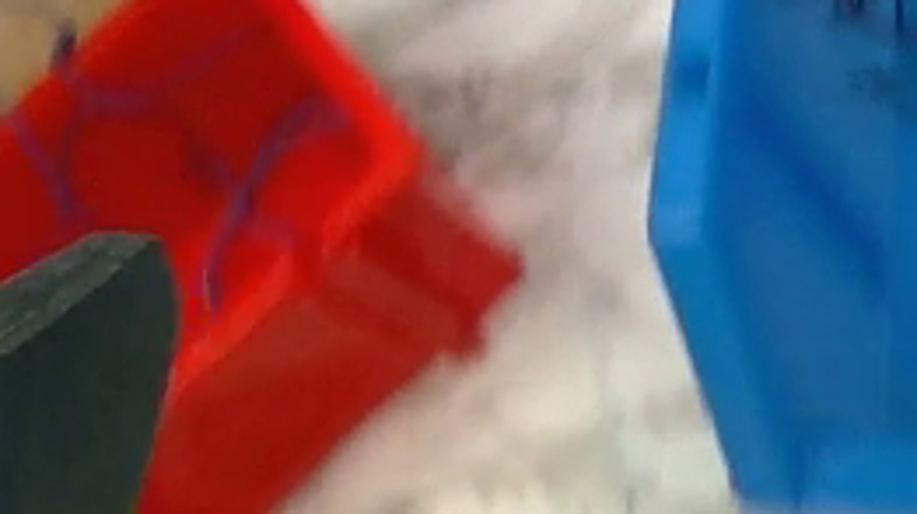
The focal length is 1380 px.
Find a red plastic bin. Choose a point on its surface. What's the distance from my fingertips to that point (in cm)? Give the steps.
Where the fingertips would meet: at (554, 263), depth: about 14.9 cm
Red plastic bin: at (358, 274), depth: about 32.3 cm
Forward = object depth - fingertip depth = 32.3 - 14.9 = 17.4 cm
Right of the fingertips: about -5.3 cm
Down from the fingertips: about 2.6 cm
Straight-line distance = sqrt(forward^2 + right^2 + down^2) = sqrt(17.4^2 + (-5.3)^2 + 2.6^2) = 18.4 cm
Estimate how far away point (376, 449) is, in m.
0.374
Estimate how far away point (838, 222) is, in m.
0.305
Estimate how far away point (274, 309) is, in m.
0.313
